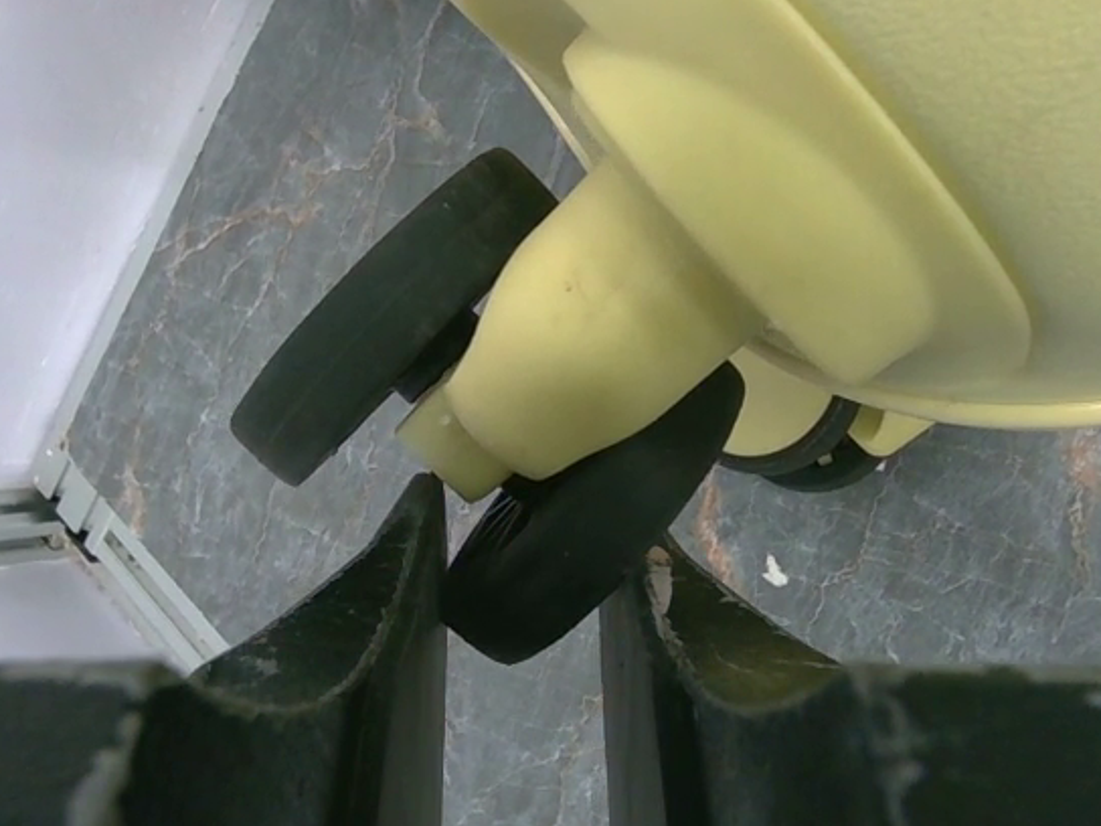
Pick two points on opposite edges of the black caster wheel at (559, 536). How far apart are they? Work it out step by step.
Physical size ≈ 4.8 cm
Endpoints: (462, 634), (729, 367)
Apparent size = sqrt((729 - 462)^2 + (634 - 367)^2) = 378 px
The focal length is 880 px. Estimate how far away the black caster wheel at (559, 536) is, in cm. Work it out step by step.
Distance from the camera = focal length * physical size / apparent size = 880 * 4.8 / 378 = 11.2 cm
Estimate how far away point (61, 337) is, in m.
0.448
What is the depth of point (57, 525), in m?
0.480
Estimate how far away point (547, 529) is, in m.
0.108
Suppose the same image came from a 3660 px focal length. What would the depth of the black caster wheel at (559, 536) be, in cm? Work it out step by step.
Distance from the camera = focal length * physical size / apparent size = 3660 * 4.8 / 378 = 46.5 cm
